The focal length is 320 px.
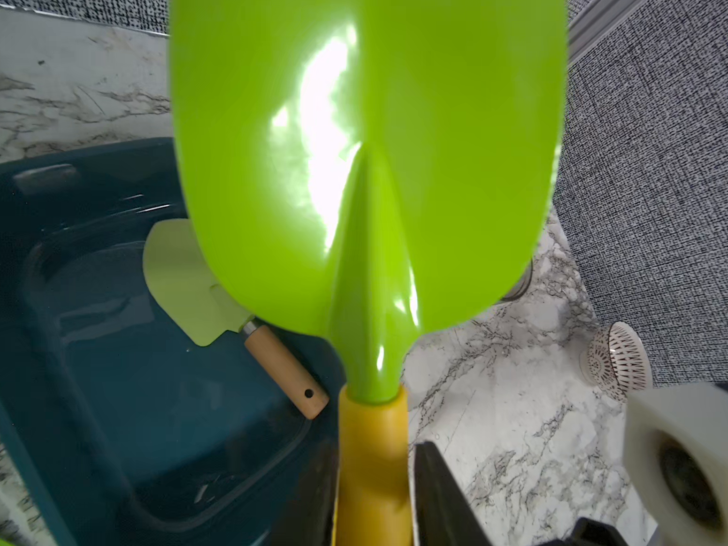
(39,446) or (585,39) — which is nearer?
(39,446)

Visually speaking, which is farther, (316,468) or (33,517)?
(33,517)

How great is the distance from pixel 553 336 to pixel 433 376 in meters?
0.235

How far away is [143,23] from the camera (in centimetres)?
29.9

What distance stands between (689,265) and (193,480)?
2.188 feet

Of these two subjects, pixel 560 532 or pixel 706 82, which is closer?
pixel 560 532

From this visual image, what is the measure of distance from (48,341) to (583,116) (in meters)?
0.726

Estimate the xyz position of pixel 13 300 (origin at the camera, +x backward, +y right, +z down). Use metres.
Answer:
(-0.198, -0.215, 0.016)

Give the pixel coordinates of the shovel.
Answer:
(368, 186)

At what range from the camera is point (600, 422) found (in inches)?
17.89

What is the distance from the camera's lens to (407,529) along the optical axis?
82 millimetres

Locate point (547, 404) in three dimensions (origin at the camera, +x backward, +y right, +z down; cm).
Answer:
(-41.2, 24.4, 16.4)

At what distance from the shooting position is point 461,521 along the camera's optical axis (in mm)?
63

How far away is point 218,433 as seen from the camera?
0.233 m

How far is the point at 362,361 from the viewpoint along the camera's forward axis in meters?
0.080

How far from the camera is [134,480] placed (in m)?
0.205

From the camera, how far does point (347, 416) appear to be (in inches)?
3.28

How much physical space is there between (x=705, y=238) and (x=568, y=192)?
198 mm
